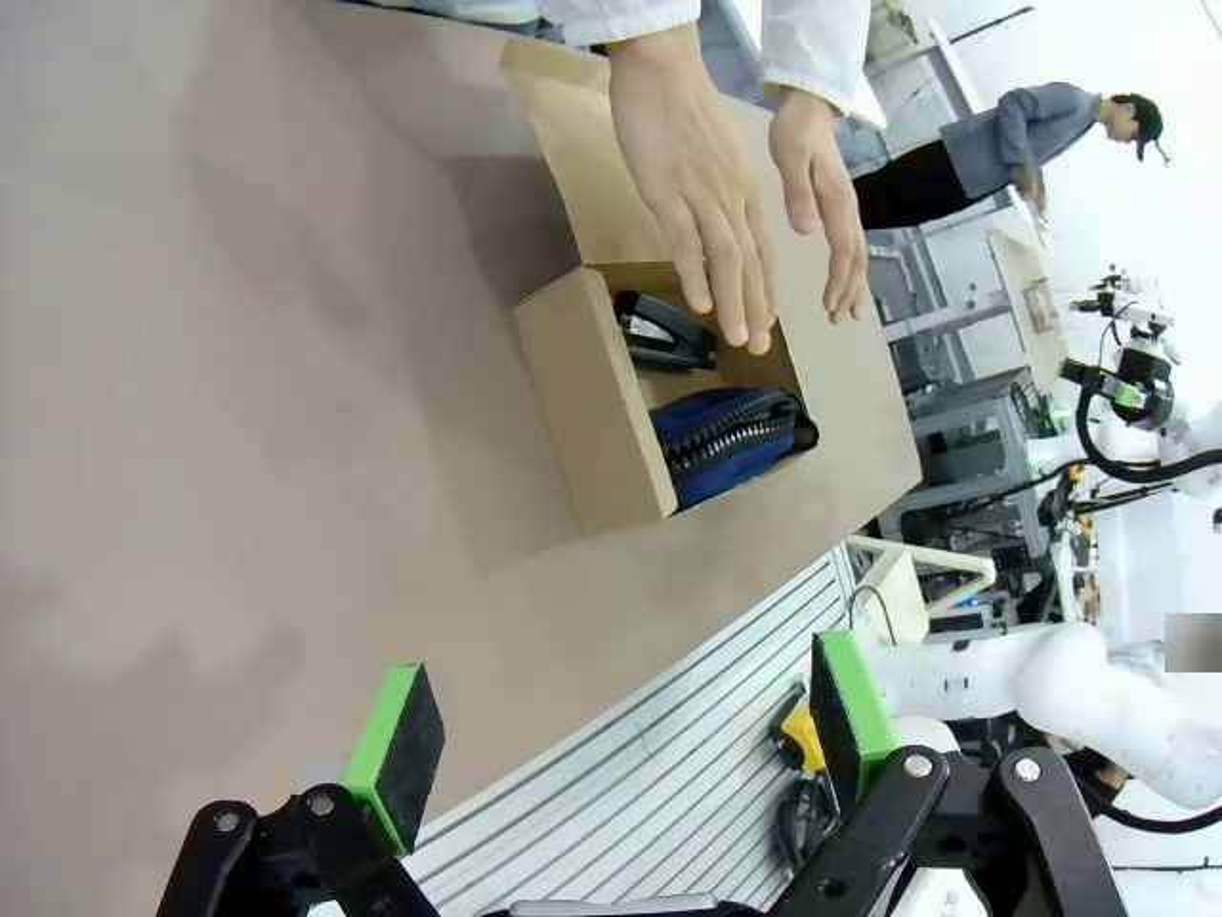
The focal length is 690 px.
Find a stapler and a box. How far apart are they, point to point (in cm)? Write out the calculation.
Stapler: pixel (669, 342), depth ≈ 60.8 cm
Box: pixel (596, 400), depth ≈ 47.3 cm
Offset in the image plane ≈ 8.9 cm
Depth offset = 60.8 − 47.3 = 13.5 cm
Straight-line distance = √(offset in the image plane² + depth offset²) = √(8.9² + 13.5²) = 16.2 cm
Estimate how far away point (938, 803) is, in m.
0.091
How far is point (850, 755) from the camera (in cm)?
10.8
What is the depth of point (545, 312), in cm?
48.4
